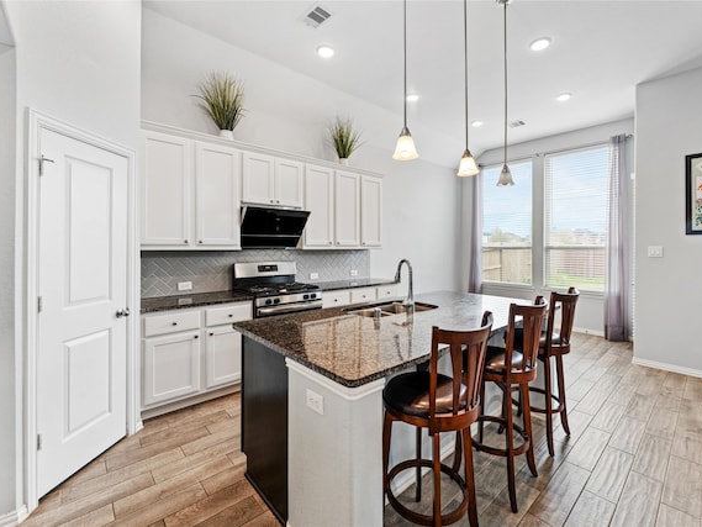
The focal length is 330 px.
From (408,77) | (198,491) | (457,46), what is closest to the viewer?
(198,491)

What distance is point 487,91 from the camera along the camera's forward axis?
404cm

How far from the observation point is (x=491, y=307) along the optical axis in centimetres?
261

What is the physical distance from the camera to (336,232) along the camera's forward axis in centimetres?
430

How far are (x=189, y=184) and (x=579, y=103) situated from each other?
15.9 feet

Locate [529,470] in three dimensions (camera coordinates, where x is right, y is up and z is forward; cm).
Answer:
(111, -128, 203)

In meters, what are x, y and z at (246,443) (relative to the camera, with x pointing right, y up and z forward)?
(-0.64, -1.11, 2.09)

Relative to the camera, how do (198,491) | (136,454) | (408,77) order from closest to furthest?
(198,491)
(136,454)
(408,77)

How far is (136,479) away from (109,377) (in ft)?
2.36

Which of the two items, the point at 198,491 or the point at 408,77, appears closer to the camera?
the point at 198,491

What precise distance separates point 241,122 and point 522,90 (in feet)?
10.9

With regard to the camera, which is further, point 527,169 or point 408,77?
point 527,169

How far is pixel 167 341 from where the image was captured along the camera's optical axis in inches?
110

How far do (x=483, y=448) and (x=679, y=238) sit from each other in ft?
11.9

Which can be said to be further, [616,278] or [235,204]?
[616,278]

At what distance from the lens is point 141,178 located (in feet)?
9.31

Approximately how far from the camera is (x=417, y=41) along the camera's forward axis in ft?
10.0

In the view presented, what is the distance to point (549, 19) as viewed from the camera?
8.97ft

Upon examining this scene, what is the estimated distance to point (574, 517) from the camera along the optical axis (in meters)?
1.67

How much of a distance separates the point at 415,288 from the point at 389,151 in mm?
2378

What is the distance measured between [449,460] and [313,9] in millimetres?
3448

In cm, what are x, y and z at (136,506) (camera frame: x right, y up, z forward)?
(-115, -131, 184)

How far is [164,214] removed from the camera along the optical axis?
2976 mm
